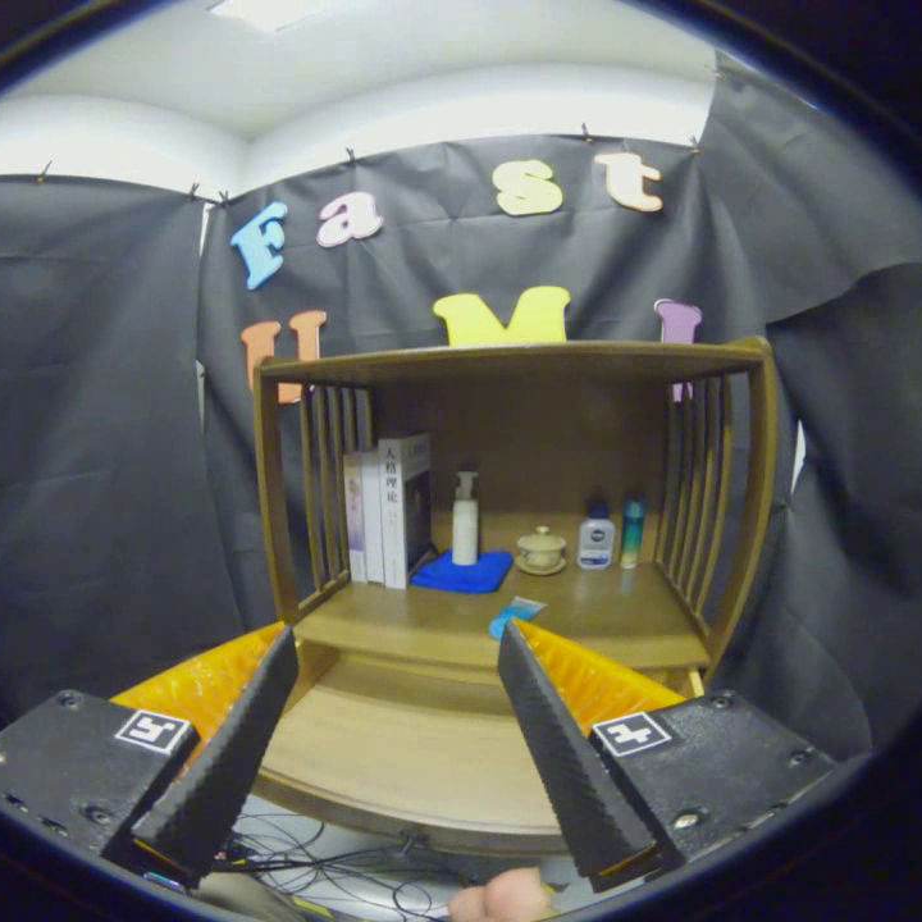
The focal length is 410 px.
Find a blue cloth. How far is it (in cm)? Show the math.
Position in the image: (451, 578)
Opposite edges: (415, 573), (506, 573)
Size in pixels = 506 − 415 = 91 px
Actual size ≈ 15.3 cm
Depth = focal length × actual size / size in pixels = 410 × 15.3 / 91 = 68.9 cm
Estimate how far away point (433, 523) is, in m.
0.782
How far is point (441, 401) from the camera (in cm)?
74.8
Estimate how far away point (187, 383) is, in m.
1.217
